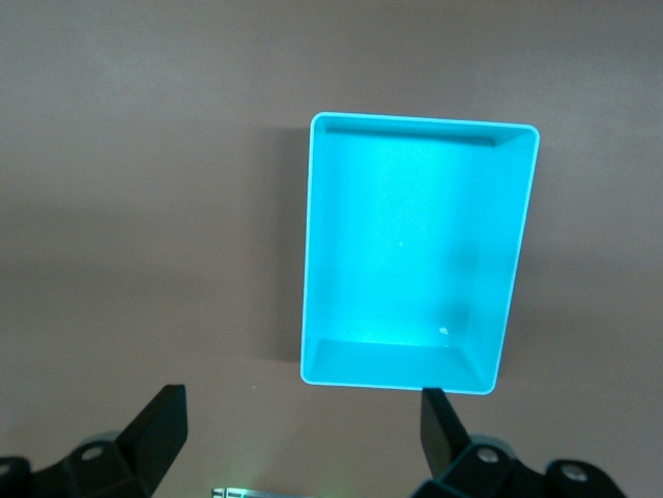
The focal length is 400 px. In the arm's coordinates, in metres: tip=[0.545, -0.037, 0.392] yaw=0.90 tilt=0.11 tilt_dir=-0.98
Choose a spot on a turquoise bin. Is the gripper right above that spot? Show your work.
Turquoise bin: pixel (418, 199)
Going straight down, the gripper lands at: (333, 229)
Offset right in the picture: about 0.115 m
Offset up in the picture: about 0.040 m
Picture right, in the arm's axes = (cos(yaw), sin(yaw)) = (cos(0.90), sin(0.90)) = (0.622, 0.783)
Picture up, in the arm's axes = (-sin(yaw), cos(yaw)) = (-0.783, 0.622)
Move = offset right * picture right + offset up * picture up = 0.115 * (0.622, 0.783) + 0.040 * (-0.783, 0.622) = (0.040, 0.115) m
Goal = tip + move = (0.545, -0.037) + (0.040, 0.115) = (0.585, 0.078) m
Distance to move = sqrt(0.040^2 + 0.115^2) = 0.122 m
Lined up (within 0.02 m)? 0.122 >= 0.02, so no
